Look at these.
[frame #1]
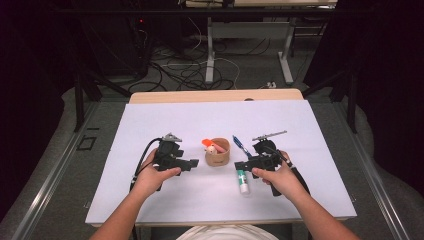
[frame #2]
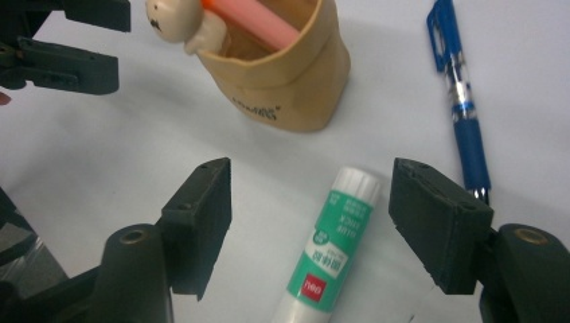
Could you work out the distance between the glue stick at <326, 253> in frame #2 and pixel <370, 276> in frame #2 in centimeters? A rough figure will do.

~3 cm

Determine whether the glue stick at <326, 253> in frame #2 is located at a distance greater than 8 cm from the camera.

yep

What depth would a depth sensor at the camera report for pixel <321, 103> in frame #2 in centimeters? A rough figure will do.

~17 cm

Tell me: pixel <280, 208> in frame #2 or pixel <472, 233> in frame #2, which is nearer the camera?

pixel <472, 233> in frame #2

